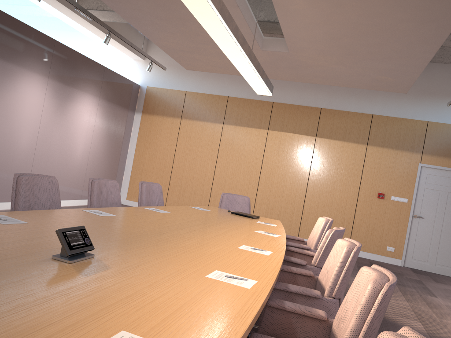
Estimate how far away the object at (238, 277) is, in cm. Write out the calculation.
Edges: (225, 275), (248, 279)
True size ≈ 12.1 cm
Size in pixels = √((248 − 225)² + (279 − 275)²) = 23 px
Focal length ≈ 390 px
Distance = focal length × true size ÷ size in pixels = 390 × 12.1 ÷ 23 = 205.2 cm
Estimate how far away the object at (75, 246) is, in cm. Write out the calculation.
Edges: (52, 256), (94, 256)
True size ≈ 20.1 cm
Size in pixels = 94 − 52 = 42 px
Distance = focal length × true size ÷ size in pixels = 390 × 20.1 ÷ 42 = 186.6 cm
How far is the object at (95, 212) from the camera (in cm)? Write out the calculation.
Edges: (87, 211), (102, 212)
True size ≈ 12.2 cm
Size in pixels = √((102 − 87)² + (212 − 211)²) = 15 px
Distance = focal length × true size ÷ size in pixels = 390 × 12.2 ÷ 15 = 317.2 cm
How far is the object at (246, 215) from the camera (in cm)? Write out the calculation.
Edges: (231, 211), (259, 218)
True size ≈ 38.0 cm
Size in pixels = √((259 − 231)² + (218 − 211)²) = 29 px
Distance = focal length × true size ÷ size in pixels = 390 × 38.0 ÷ 29 = 511.0 cm
